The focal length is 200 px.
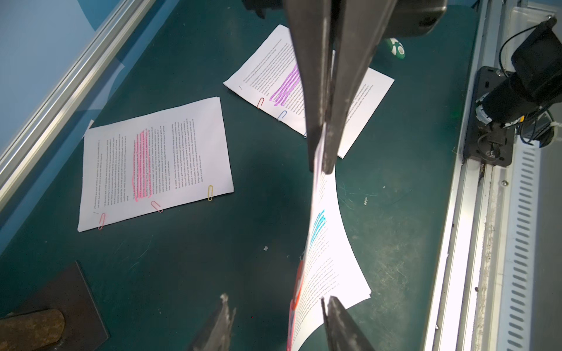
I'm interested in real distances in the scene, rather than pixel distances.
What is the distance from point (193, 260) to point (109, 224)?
0.574 ft

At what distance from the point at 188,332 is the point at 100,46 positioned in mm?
504

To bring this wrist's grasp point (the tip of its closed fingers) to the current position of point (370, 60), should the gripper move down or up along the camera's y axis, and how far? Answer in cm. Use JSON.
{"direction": "up", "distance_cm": 10.2}

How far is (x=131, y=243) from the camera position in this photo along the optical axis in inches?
13.69

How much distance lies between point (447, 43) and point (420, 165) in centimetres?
29.1

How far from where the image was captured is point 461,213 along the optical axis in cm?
33.2

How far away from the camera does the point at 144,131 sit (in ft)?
1.342

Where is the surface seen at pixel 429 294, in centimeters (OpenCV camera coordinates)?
(23.5, 14.9, 30.2)

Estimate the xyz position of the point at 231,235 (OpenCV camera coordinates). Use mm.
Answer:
(-79, 72, 342)

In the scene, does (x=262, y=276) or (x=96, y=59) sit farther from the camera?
(x=96, y=59)

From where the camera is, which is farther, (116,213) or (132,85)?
(132,85)

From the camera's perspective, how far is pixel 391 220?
13.16 inches

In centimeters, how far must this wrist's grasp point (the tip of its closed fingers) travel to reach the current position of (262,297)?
24.4

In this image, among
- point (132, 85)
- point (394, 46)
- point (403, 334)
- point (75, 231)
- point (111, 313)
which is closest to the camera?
point (403, 334)

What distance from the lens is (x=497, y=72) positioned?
39.1 cm

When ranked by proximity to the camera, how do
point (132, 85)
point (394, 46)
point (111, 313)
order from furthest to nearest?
point (132, 85) → point (394, 46) → point (111, 313)

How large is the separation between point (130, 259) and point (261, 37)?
0.515 metres

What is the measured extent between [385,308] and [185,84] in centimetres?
55.6

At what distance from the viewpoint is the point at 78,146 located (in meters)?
0.408

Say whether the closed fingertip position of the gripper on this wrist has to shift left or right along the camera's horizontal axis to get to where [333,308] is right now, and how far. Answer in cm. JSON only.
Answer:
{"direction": "right", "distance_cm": 2.4}

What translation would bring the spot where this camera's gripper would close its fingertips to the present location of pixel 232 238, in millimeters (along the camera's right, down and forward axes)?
(-78, 27, 245)

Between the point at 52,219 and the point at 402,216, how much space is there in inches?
25.08

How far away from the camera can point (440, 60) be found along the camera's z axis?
419 millimetres

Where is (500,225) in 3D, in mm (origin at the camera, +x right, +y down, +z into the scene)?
(368, 52, 322)

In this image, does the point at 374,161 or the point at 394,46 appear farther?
the point at 394,46

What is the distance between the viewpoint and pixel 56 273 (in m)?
0.340

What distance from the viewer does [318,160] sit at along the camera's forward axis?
0.094m
